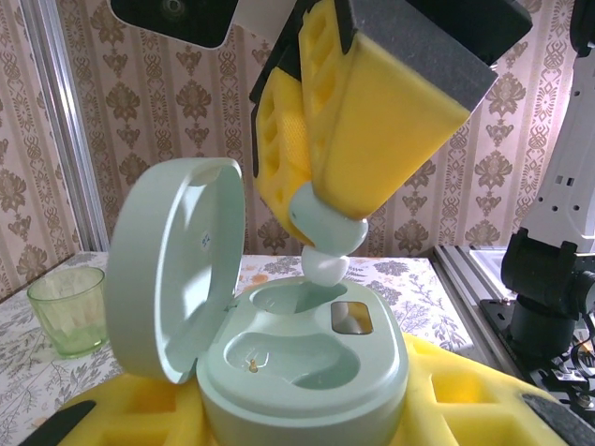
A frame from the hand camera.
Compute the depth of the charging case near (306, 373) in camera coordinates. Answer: 6.7 cm.
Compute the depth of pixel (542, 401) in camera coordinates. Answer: 6.0 cm.
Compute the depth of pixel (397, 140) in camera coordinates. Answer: 8.4 cm.
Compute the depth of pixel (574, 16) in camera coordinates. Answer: 35.5 cm.
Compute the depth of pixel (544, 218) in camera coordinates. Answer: 37.9 cm.
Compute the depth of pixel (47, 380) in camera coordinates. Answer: 41.9 cm.
